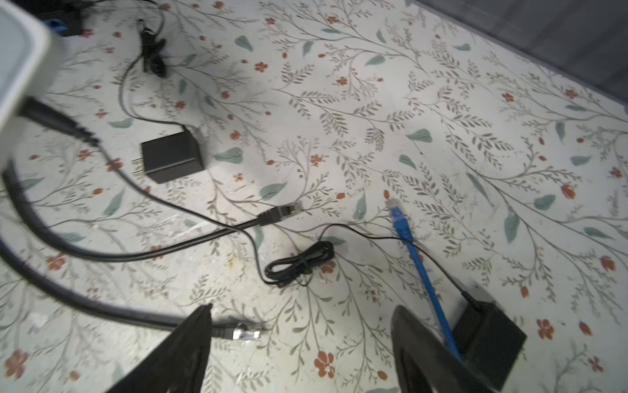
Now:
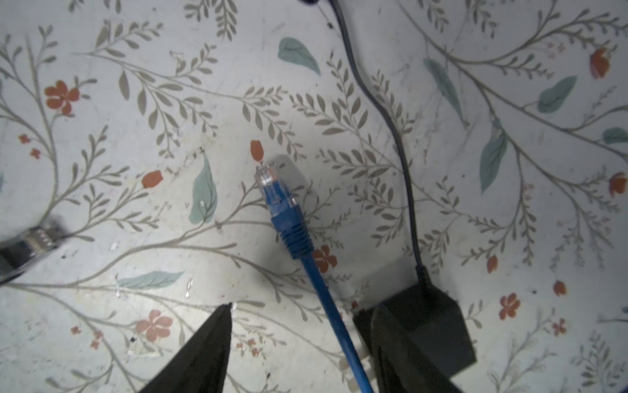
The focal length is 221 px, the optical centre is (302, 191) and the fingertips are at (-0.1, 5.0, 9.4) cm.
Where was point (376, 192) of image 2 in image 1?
[444, 227]
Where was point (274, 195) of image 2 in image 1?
[396, 211]
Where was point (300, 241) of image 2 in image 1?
[409, 234]
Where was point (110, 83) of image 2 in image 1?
[333, 158]
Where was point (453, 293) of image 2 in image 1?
[499, 304]
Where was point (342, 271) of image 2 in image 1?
[427, 265]
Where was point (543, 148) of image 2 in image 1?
[544, 228]
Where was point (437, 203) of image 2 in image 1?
[481, 242]
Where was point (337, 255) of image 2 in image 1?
[424, 255]
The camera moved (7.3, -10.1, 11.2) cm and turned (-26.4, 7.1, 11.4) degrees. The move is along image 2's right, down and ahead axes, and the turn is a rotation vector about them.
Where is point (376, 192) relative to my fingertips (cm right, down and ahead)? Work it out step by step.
In image 1: (444, 227)
Lens distortion: small
With the camera's turn undone = (444, 227) rotated by (26.4, -7.1, -11.4) degrees = (409, 98)
Disparity in y = 98 - 192 = -94 px
Pixels from centre = 98 - 191 = -93 px
Depth = (focal length * move down - pixels from centre * move ahead) / disparity = (221 * (-10.1) - (-93) * 11.2) / (-94) = (-2232.1 - (-1041.6)) / (-94) = -1190.5 / (-94) = 12.7 cm
Right of the camera = (x - centre x) * depth / focal length = (376 - 302) * 12.7 / 221 = 4.3 cm
Down from the camera = (y - centre y) * depth / focal length = (192 - 191) * 12.7 / 221 = 0.1 cm
From the fingertips = (right, down, depth) - fingertips = (4.3, 0.1, 12.7) - (-0.1, 5.0, 9.4) = (4.4, -4.9, 3.3) cm
Between the fingers? no
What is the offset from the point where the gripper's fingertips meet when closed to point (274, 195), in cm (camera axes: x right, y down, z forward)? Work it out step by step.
In image 1: (396, 211)
Lens distortion: small
With the camera's turn undone = (396, 211) rotated by (26.4, -7.1, -11.4) degrees = (363, 89)
Disparity in y = 89 - 195 = -106 px
Pixels from centre = 89 - 191 = -102 px
Depth = (focal length * move down - pixels from centre * move ahead) / disparity = (221 * (-10.1) - (-102) * 11.2) / (-106) = (-2232.1 - (-1142.4)) / (-106) = -1089.7 / (-106) = 10.3 cm
Right of the camera = (x - centre x) * depth / focal length = (274 - 302) * 10.3 / 221 = -1.3 cm
Down from the camera = (y - centre y) * depth / focal length = (195 - 191) * 10.3 / 221 = 0.2 cm
From the fingertips = (right, down, depth) - fingertips = (-1.3, 0.2, 10.3) - (-0.1, 5.0, 9.4) = (-1.2, -4.8, 0.9) cm
Between the fingers? no
